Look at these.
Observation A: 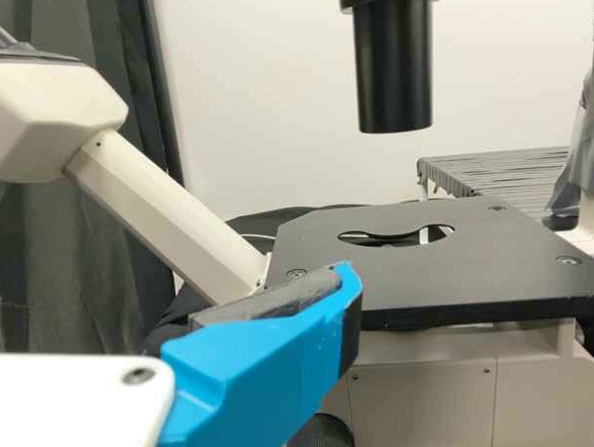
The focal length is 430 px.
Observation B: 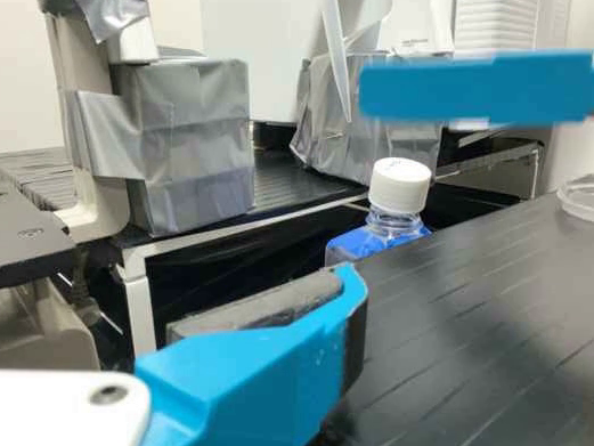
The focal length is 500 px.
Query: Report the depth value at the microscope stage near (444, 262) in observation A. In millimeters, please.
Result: approximately 263 millimetres
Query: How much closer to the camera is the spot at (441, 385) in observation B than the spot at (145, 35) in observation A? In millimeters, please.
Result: 907 millimetres
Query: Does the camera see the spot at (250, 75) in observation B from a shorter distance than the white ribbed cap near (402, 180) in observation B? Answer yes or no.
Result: no
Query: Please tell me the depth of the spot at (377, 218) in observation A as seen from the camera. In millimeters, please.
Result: approximately 354 millimetres
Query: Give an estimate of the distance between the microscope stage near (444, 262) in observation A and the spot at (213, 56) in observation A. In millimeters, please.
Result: approximately 996 millimetres
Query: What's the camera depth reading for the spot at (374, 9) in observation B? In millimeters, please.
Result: approximately 490 millimetres
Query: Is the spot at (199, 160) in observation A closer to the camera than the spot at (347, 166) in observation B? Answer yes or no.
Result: no
